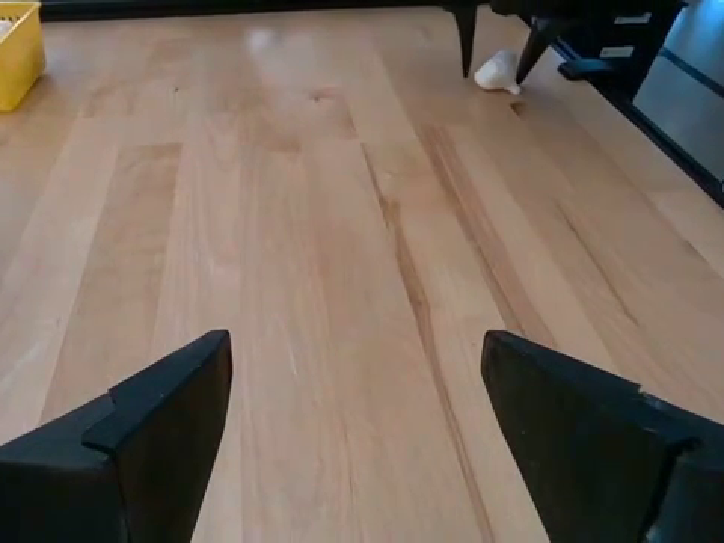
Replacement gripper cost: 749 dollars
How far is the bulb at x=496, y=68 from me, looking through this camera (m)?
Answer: Estimated at 0.433m.
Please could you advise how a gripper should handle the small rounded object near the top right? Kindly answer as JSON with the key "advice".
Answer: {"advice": "Please approach slowly, avoid bumping the dark pointed parts beside it, and close the fingers gently around its rounded body."}
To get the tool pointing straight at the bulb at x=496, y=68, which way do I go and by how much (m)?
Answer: It needs 0.151m right and 0.082m up.
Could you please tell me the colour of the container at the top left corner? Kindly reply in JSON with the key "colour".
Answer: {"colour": "yellow"}
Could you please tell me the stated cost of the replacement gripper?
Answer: 749 dollars
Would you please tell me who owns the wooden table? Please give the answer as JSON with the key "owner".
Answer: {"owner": null, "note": "I'm sorry, but the photo can't show who owns the table."}
